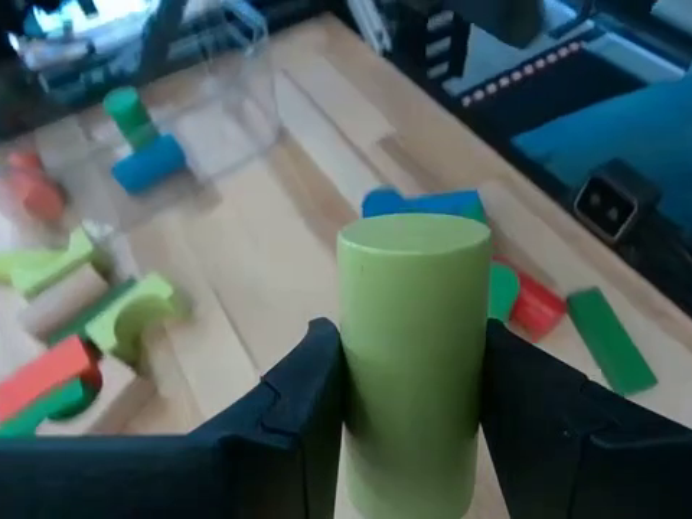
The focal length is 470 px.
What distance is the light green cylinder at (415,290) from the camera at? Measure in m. 0.080 meters
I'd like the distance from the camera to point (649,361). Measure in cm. 30.3 centimeters
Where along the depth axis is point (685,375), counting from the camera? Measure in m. 0.295 meters
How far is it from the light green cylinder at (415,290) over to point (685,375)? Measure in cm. 30.9 centimeters
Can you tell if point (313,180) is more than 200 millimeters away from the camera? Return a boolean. True
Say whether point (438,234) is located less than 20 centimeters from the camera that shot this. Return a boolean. True
